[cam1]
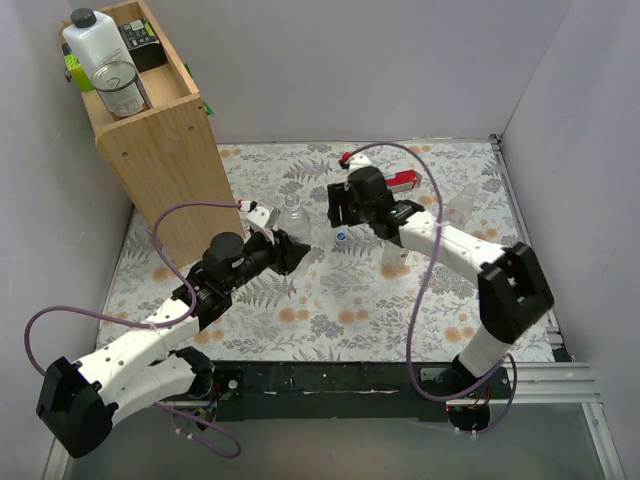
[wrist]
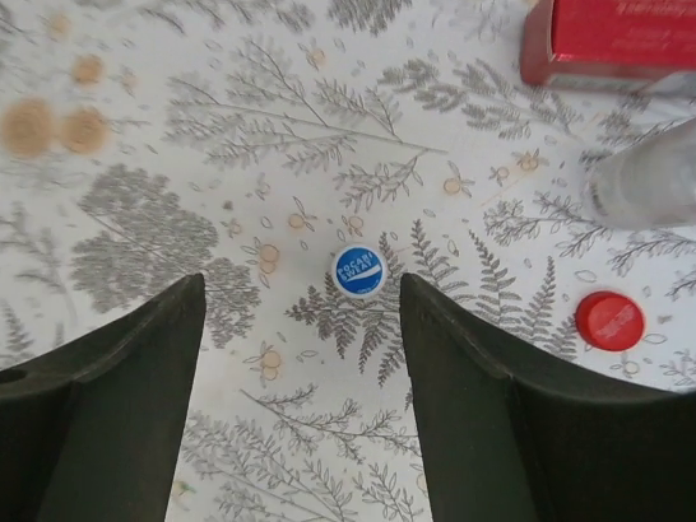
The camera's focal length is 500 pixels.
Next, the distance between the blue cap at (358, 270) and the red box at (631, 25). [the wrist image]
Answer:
Just about 16.8 cm.
